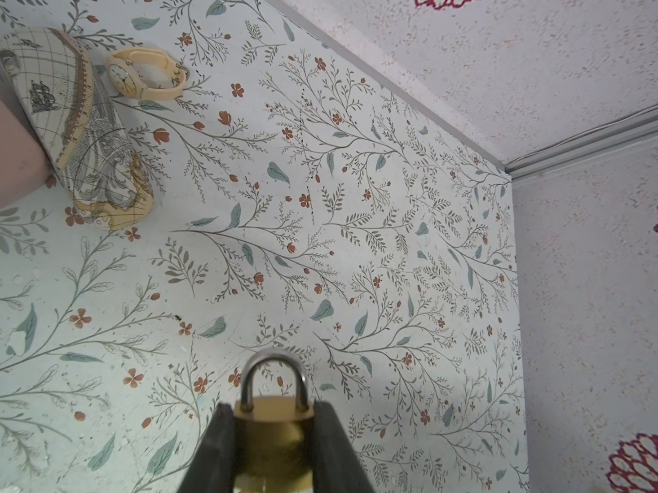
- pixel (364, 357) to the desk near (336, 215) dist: 17.0 cm
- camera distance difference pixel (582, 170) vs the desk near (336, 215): 28.4 cm
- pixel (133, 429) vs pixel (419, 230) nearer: pixel (133, 429)
